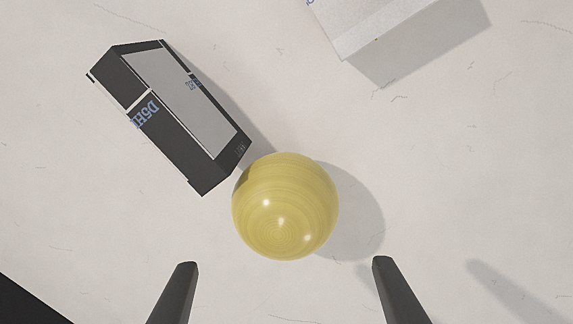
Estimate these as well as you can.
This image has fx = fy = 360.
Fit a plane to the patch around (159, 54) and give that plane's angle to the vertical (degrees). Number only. 0
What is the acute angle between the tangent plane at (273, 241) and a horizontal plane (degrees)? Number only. 9
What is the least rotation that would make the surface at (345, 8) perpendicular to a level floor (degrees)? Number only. 90
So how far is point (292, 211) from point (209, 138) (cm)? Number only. 5
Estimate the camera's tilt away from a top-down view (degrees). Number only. 23
